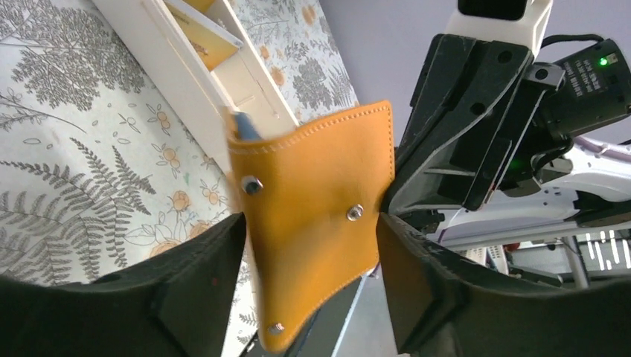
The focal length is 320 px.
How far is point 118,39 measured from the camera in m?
0.277

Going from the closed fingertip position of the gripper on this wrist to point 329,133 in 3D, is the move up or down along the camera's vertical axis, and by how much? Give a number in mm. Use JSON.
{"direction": "up", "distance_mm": 38}

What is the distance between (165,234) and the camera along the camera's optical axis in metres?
0.269

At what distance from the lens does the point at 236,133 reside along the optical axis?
11.8 centimetres

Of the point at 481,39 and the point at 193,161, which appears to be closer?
the point at 481,39

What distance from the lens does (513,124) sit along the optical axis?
7.77 inches

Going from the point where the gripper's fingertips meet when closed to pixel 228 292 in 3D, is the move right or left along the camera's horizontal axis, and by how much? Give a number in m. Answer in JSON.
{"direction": "left", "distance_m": 0.031}

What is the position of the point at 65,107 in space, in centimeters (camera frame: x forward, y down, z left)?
(22.8, -5.4, 18.1)

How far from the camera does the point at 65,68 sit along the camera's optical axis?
9.20 inches

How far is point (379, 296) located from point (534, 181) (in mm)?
387

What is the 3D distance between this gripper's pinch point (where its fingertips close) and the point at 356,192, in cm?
2.5

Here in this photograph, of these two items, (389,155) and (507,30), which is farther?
(507,30)

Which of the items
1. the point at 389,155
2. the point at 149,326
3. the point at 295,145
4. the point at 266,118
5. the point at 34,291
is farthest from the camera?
the point at 266,118

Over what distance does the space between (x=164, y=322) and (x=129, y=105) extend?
0.257 m

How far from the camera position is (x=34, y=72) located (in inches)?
8.55

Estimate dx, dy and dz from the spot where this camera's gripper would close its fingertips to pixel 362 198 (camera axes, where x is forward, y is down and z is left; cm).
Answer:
(0.4, -1.1, -2.4)

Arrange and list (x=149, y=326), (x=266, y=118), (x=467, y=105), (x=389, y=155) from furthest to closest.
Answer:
(x=266, y=118) → (x=467, y=105) → (x=389, y=155) → (x=149, y=326)

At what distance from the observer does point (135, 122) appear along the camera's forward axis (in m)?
0.272

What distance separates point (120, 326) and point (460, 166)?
197 millimetres

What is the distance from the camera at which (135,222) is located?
25.0cm

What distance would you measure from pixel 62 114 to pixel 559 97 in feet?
1.181

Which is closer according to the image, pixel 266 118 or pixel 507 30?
pixel 507 30

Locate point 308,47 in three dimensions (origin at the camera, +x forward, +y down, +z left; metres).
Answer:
(0.620, -0.262, 0.017)

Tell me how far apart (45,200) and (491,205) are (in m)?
0.520

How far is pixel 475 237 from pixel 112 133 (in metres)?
0.748

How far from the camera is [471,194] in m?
0.206

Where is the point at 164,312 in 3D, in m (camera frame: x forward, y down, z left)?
(0.070, 0.029, 0.033)
